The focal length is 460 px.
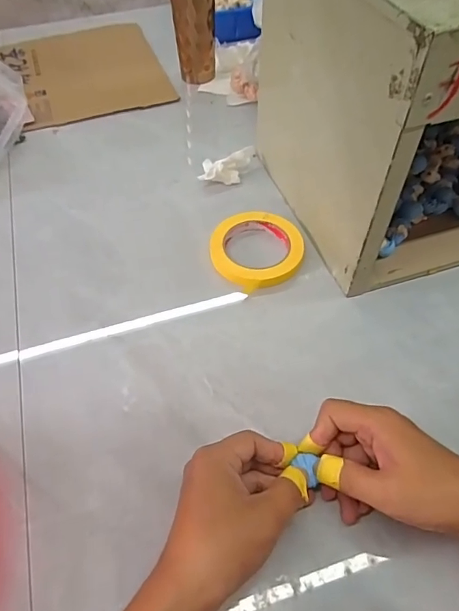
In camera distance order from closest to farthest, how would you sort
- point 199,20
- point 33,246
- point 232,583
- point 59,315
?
point 232,583, point 59,315, point 33,246, point 199,20

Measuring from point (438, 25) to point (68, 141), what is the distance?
56.7 centimetres

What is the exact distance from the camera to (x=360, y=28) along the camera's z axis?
14.05 inches

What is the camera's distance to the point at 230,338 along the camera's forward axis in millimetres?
485

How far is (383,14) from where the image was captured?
1.078ft

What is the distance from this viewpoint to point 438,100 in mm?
332

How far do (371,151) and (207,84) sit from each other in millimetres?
496

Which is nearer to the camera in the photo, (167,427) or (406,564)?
(406,564)

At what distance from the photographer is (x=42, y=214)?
1.963 ft

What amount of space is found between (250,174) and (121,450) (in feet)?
1.320

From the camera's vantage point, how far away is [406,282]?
0.528 meters

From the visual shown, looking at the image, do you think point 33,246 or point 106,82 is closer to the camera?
point 33,246

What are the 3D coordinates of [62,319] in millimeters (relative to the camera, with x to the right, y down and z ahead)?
(-183, 15, 499)

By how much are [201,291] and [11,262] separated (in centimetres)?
23.6

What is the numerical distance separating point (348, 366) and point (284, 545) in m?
0.174

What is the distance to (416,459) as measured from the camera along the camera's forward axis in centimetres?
33.5

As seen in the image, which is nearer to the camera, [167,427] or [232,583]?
[232,583]

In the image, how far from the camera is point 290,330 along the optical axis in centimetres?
48.9

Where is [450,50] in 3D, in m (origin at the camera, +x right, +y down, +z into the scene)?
(0.148, -0.170, 0.304)

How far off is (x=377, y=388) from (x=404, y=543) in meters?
0.131

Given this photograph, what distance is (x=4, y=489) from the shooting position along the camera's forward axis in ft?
1.284

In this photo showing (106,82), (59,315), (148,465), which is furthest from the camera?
(106,82)

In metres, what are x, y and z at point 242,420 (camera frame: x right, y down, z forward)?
(0.012, 0.107, 0.434)
